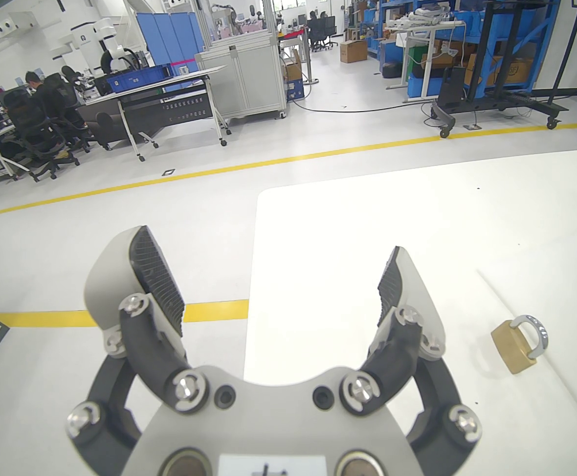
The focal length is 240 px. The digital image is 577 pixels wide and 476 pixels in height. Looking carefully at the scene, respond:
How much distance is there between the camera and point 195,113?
2.592 metres

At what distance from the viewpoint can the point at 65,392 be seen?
0.993 meters

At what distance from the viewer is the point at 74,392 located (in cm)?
99.3

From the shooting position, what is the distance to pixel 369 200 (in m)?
0.447

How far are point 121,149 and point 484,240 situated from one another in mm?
4291

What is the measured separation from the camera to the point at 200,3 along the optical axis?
233.4 centimetres

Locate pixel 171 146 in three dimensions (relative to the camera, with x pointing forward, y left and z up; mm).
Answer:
(2979, 1552, 1220)

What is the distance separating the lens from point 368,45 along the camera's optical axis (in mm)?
5679

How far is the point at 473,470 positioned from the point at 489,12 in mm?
2814

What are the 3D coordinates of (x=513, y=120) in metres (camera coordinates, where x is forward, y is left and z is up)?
(2.072, -2.084, 1.081)

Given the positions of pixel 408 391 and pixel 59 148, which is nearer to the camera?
pixel 408 391

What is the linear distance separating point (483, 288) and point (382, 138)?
7.475 ft

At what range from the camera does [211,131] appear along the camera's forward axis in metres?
3.135

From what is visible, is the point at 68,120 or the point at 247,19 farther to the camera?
the point at 68,120

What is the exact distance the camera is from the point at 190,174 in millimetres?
2314

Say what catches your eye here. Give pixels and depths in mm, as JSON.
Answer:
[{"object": "padlock", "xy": [512, 350], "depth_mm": 229}]

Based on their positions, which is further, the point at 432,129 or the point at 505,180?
the point at 432,129

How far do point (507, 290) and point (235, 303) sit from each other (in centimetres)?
108.2
